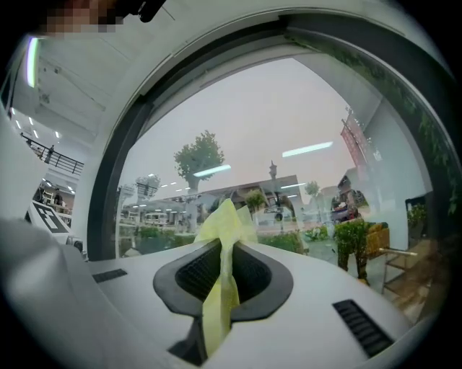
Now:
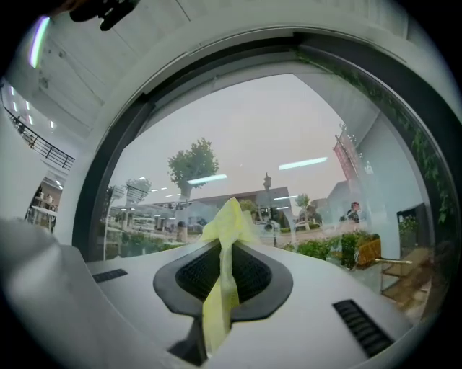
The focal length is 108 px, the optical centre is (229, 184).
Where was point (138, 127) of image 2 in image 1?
[139, 128]
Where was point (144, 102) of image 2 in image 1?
[142, 103]
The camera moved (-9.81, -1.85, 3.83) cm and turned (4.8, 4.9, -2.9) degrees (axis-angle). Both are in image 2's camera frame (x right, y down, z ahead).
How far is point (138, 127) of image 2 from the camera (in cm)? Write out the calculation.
Match in image 1: (139, 128)
Lens distortion: too large to triangulate
Estimated depth ~ 81.5 cm
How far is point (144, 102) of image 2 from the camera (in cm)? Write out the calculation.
Match in image 1: (142, 103)
Lens distortion: too large to triangulate
Estimated depth ~ 85.1 cm
